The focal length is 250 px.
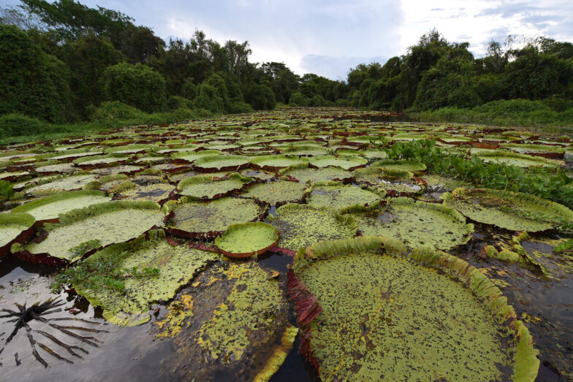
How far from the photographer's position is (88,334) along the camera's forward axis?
4.87 ft

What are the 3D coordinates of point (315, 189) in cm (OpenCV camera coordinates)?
(44, -1, 376)

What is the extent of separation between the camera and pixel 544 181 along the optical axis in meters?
3.05

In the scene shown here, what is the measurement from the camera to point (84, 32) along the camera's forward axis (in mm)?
24550

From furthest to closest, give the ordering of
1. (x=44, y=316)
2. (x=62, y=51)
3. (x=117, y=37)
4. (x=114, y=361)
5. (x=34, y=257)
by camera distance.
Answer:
(x=117, y=37) → (x=62, y=51) → (x=34, y=257) → (x=44, y=316) → (x=114, y=361)

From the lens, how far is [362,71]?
4355cm

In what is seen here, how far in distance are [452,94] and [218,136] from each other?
16532mm

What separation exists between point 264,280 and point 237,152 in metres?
4.86

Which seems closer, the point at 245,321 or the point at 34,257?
the point at 245,321

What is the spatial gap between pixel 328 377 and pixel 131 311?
1282 mm

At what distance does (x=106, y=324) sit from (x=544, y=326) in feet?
8.59

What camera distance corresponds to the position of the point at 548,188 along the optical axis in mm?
2725

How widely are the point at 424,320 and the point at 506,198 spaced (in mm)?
2592

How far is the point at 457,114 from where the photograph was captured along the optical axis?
1515 cm

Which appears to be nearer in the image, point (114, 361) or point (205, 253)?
point (114, 361)

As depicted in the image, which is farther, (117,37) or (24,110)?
(117,37)

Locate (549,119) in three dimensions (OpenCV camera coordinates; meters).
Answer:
(12.50, -3.37, 11.66)

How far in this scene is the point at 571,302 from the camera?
1531 mm

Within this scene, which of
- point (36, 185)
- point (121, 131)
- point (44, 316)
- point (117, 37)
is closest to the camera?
point (44, 316)

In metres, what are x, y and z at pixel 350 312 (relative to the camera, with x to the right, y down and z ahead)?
(0.39, 0.74, 1.48)

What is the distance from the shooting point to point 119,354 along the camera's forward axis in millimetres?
1364

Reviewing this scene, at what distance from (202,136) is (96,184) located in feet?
18.8

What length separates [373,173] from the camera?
14.7 feet
